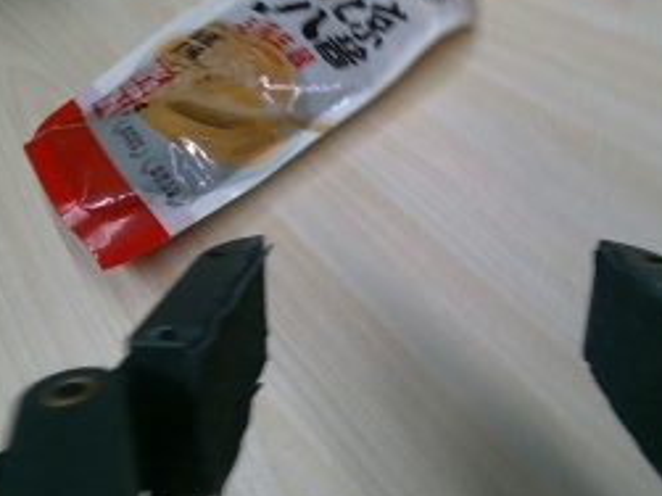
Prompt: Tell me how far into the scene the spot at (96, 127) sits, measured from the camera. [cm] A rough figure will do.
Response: roughly 19 cm

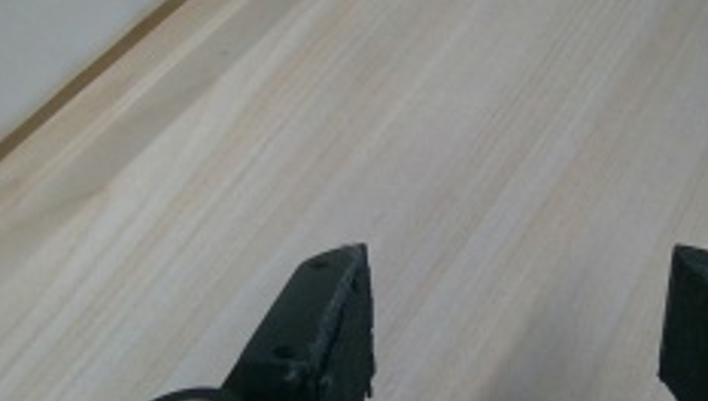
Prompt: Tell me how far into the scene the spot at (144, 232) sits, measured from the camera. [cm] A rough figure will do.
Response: roughly 18 cm

